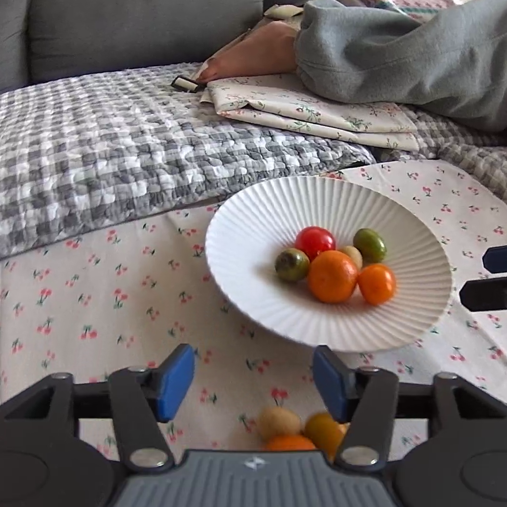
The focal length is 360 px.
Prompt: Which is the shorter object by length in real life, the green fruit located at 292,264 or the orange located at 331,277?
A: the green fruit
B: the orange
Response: A

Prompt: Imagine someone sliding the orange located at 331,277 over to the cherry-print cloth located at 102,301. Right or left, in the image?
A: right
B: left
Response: B

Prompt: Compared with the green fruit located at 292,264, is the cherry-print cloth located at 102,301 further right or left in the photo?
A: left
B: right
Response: A

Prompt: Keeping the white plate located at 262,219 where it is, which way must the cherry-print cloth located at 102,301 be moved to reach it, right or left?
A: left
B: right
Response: B

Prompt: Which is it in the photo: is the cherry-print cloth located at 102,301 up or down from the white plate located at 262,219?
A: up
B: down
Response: B

